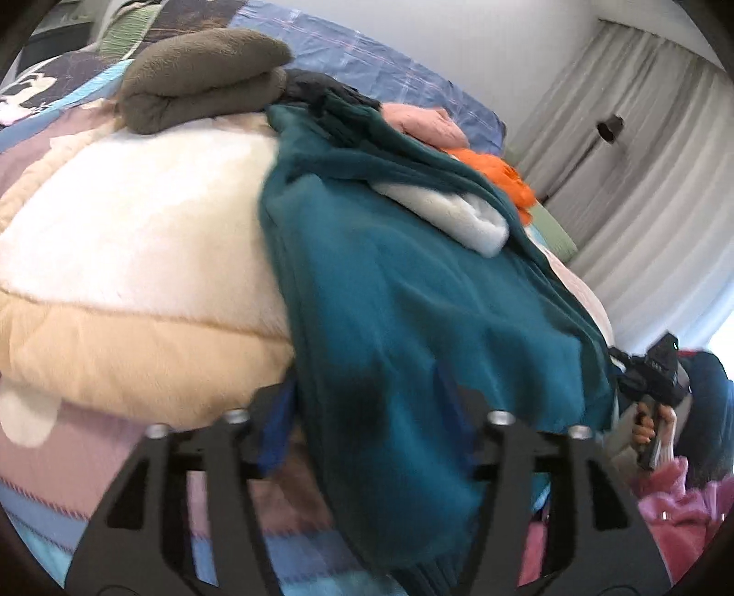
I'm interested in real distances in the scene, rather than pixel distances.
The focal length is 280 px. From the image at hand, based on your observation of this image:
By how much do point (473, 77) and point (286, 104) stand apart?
1.456 m

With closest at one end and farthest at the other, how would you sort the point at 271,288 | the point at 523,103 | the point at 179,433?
1. the point at 179,433
2. the point at 271,288
3. the point at 523,103

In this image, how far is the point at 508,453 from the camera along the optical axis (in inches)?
2.39

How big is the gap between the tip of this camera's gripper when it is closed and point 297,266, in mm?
59

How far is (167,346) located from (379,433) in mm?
103

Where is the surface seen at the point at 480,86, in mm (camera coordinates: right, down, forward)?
(669, -1222, 1246)

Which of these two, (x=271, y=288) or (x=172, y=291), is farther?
(x=271, y=288)

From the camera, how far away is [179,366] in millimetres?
102

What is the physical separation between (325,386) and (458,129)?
0.613 m

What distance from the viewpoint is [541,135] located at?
1.389 metres

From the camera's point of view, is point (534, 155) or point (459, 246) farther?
point (534, 155)

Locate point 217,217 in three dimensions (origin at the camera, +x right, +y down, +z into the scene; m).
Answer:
(-0.104, -0.051, 0.169)

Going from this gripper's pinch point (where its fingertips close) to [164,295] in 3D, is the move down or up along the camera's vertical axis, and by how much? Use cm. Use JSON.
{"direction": "up", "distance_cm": 3.3}

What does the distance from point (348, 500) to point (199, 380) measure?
0.270 ft

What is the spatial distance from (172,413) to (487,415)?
0.400 feet

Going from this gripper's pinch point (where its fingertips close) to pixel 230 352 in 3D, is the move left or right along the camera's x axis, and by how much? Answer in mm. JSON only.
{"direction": "left", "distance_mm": 65}

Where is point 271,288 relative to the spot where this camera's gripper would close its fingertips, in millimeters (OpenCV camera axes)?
(-55, -37, 23)

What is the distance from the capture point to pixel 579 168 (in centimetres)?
115.9

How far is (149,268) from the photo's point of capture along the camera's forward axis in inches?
4.78

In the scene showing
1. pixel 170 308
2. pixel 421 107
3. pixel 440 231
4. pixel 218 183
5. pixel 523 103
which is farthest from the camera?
pixel 523 103

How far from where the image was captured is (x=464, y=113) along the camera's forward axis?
3.932 ft

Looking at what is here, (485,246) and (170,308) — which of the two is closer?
(170,308)

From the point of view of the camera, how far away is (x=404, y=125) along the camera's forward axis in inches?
17.92

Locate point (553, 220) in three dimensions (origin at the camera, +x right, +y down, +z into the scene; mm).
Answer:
(967, -372, 1200)

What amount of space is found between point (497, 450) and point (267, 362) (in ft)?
0.346

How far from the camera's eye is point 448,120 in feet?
1.748

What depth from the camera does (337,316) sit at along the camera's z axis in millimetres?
125
